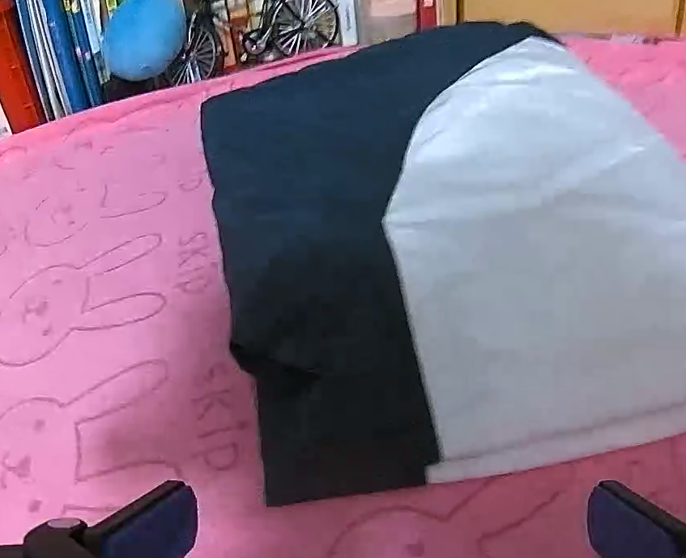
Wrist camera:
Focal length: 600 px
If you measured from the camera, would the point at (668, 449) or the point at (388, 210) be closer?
The point at (668, 449).

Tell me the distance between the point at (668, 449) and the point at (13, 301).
Approximately 324 mm.

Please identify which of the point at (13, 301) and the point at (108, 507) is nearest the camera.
The point at (108, 507).

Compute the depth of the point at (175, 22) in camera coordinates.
Approximately 436 mm.

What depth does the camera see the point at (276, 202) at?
Approximately 254 mm.

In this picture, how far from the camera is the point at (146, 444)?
Approximately 220 mm.

